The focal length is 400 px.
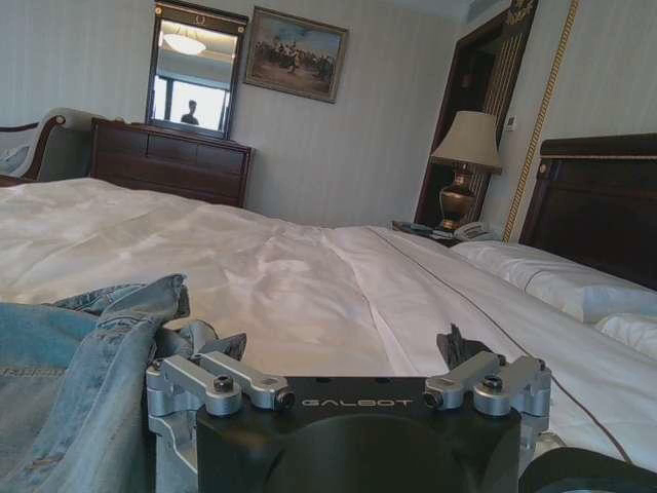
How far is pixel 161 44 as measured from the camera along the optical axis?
3.240 m

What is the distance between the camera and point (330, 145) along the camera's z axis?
360.0cm

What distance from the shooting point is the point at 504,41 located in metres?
2.628

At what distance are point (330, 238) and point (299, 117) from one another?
2.302 meters

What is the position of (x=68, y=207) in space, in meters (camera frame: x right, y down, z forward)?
(-0.718, -0.114, 1.122)

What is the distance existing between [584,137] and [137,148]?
9.335 ft

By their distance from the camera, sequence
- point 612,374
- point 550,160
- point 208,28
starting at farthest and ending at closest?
point 208,28 → point 550,160 → point 612,374

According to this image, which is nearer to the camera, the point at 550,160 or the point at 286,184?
the point at 550,160

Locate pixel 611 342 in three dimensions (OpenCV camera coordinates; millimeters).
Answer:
(455, 149, 631)

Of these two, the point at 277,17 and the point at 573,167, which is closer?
the point at 573,167

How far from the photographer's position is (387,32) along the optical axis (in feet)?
11.266

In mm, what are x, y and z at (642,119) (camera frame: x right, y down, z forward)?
(1218, -493, 1527)

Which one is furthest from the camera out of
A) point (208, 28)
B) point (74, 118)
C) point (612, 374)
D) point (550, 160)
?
point (208, 28)

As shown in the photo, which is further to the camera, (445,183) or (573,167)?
(445,183)

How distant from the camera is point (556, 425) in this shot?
0.438 m

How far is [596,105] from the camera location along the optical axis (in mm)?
1761

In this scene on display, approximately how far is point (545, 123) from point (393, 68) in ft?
5.799

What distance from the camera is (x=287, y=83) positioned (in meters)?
3.437

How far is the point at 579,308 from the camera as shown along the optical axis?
1.129 m

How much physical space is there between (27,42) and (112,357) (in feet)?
12.987

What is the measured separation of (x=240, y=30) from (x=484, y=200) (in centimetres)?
236.1

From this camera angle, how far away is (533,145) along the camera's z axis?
85.46 inches

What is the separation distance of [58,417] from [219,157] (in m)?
2.921
